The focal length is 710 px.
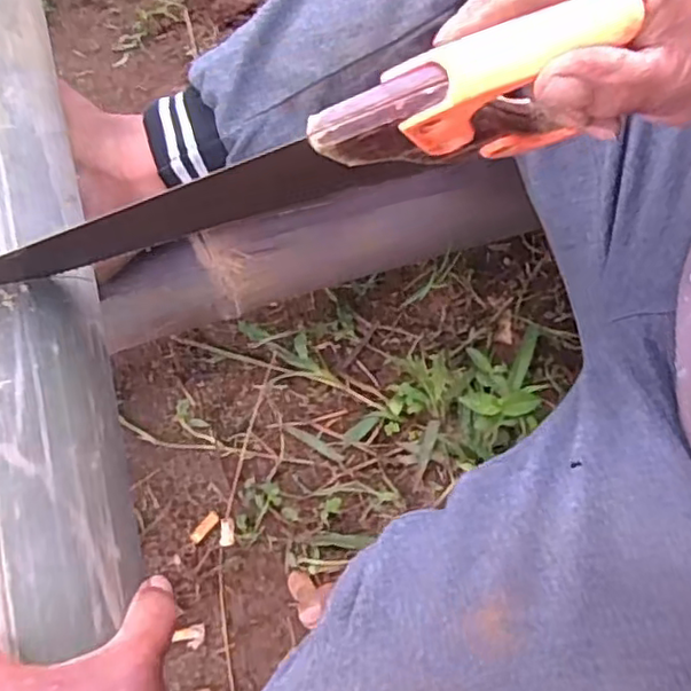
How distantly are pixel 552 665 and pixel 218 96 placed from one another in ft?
1.183

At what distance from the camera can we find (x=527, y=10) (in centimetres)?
27.0

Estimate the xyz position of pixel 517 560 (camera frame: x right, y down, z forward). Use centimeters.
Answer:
(5.7, 6.9, 24.6)

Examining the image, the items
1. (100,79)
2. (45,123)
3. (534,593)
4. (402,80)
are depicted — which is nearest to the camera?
(534,593)

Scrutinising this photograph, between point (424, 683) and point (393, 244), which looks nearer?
point (424, 683)

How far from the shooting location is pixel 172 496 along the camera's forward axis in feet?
2.044

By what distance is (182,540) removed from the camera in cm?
61.5

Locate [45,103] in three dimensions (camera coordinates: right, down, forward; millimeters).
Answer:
(-184, -151, 417)

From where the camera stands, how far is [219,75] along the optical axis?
43.5cm

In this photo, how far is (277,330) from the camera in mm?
648

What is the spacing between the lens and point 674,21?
26.8 centimetres

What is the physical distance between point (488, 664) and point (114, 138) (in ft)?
1.315

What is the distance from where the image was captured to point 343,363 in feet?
2.099

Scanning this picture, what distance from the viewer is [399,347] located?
2.094 feet

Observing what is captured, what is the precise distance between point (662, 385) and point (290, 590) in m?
0.368

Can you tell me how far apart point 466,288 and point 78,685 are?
0.445m

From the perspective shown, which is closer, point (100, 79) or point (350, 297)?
point (350, 297)

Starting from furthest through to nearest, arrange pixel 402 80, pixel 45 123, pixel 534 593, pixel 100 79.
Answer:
pixel 100 79 > pixel 45 123 > pixel 402 80 > pixel 534 593

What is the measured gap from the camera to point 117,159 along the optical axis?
1.532 ft

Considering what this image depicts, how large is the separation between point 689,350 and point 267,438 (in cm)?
39.0

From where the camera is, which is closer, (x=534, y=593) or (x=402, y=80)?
(x=534, y=593)

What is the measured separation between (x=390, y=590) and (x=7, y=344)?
247mm

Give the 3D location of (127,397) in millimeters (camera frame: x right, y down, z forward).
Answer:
(-195, 40, 644)
